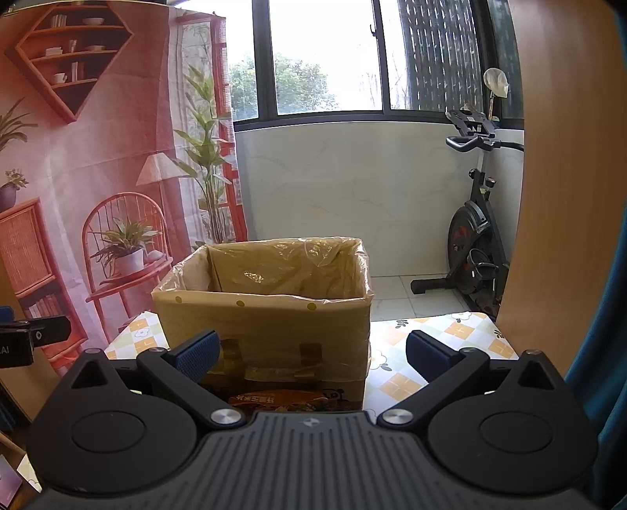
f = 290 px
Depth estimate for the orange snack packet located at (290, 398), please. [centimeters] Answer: 31.2 centimeters.
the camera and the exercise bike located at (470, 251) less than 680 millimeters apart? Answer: No.
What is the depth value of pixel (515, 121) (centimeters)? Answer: 123.6 centimeters.
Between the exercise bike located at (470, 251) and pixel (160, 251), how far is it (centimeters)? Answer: 143.7 centimeters.
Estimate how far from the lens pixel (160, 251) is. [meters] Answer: 1.164 meters.
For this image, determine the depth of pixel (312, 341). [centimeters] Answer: 32.3 centimeters.
